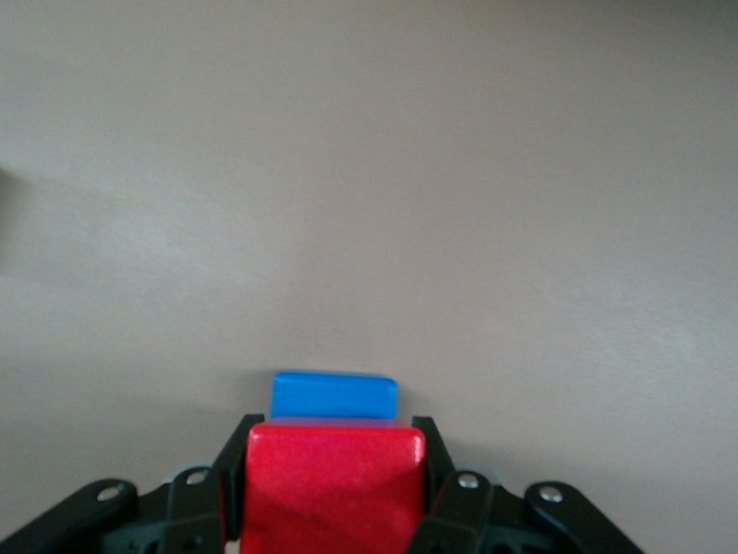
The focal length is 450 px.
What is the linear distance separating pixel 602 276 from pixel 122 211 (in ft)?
0.846

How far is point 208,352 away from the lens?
8.75 inches

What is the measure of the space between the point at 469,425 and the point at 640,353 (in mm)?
101

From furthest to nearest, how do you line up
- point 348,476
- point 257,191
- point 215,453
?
1. point 257,191
2. point 215,453
3. point 348,476

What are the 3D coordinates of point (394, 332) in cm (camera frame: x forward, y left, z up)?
(23.0, -1.2, -2.8)

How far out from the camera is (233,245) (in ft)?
0.760

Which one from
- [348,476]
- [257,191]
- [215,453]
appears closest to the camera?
[348,476]

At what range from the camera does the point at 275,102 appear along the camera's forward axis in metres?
0.246

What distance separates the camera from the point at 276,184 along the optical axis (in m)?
0.238

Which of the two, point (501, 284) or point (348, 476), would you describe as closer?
point (348, 476)

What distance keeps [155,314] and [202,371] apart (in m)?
0.038

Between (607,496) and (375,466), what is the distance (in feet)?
0.533

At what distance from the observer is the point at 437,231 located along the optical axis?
0.786ft

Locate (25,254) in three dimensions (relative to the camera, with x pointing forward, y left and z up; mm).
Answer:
(224, 176, 12)

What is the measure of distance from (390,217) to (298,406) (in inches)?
4.36

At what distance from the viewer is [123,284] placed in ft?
0.738

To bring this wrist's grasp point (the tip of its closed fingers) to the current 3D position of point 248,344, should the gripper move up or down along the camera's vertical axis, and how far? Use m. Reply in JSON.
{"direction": "up", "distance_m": 0.027}

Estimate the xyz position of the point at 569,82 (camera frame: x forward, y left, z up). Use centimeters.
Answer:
(25.9, -11.5, 11.5)

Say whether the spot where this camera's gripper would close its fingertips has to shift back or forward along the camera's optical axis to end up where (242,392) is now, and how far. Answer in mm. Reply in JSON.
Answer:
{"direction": "forward", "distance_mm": 56}

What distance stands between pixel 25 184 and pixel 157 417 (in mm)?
140

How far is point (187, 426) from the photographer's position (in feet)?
0.709

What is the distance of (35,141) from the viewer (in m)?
0.234

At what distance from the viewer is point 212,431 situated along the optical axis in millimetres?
216

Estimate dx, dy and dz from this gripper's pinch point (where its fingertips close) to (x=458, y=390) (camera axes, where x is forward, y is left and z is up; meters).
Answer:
(0.064, -0.055, 0.003)

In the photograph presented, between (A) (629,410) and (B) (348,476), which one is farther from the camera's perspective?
(A) (629,410)

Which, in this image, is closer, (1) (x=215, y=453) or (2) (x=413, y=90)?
(1) (x=215, y=453)

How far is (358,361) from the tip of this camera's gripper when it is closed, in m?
0.065
